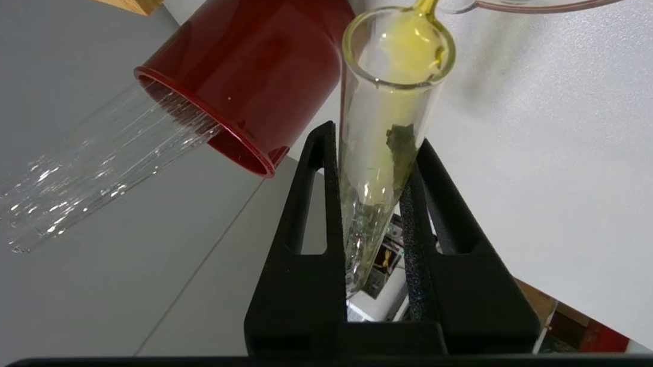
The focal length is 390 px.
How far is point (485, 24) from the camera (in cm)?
15.8
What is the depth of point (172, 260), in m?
0.498
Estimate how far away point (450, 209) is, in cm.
9.4
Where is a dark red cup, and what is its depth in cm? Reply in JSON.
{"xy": [248, 59], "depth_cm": 16.5}
